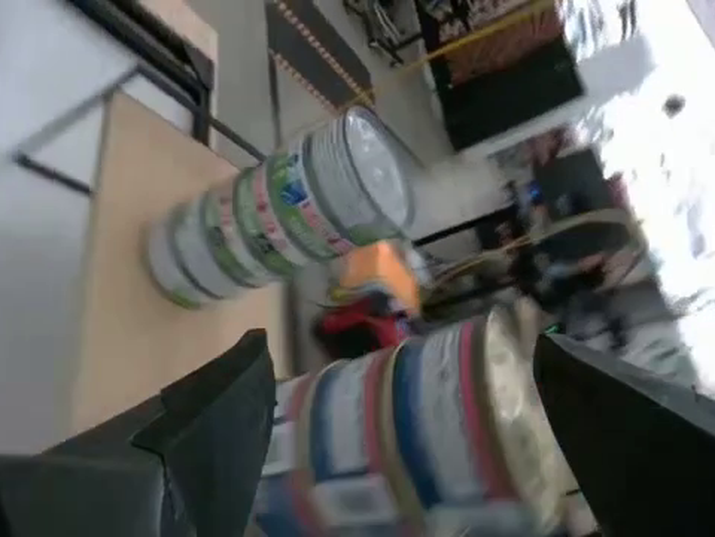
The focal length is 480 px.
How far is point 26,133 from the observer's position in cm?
48.1

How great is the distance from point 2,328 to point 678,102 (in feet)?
15.910

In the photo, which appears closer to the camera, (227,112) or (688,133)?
(227,112)

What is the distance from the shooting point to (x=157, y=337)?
356 millimetres

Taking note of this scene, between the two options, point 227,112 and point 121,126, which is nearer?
point 121,126

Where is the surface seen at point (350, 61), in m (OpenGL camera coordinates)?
(-0.055, 1.833, -4.306)

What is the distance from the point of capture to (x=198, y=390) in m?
0.077

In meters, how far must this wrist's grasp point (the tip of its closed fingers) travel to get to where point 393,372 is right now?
0.088

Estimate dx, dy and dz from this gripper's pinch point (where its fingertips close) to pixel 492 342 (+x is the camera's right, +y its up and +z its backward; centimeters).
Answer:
(3.7, -0.8, -7.2)

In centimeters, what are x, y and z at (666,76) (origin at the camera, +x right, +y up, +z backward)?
(270.7, 167.5, -412.6)

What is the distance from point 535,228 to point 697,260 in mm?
1692

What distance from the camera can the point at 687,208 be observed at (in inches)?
149.50

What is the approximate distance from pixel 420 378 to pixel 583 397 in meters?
0.099

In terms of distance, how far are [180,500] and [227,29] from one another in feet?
9.668

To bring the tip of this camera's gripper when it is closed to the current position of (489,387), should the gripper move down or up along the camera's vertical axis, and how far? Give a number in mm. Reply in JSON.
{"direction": "down", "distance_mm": 22}

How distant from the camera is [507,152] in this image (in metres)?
5.334

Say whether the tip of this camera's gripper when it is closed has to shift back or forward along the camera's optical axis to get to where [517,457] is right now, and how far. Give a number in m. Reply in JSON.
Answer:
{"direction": "forward", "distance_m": 0.054}

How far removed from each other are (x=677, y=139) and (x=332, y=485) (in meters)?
4.705

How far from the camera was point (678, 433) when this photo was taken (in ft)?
0.214

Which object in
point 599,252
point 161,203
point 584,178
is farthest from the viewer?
point 584,178

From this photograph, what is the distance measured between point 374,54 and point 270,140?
292.8 centimetres

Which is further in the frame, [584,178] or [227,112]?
[584,178]

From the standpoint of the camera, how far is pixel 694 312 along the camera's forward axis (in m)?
3.639

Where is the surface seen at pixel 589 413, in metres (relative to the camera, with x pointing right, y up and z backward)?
(0.043, -0.027, -0.087)

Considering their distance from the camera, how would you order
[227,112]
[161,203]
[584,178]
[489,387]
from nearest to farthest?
[489,387] → [161,203] → [227,112] → [584,178]

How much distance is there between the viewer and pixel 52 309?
44.7cm

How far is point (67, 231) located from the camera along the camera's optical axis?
48.6cm
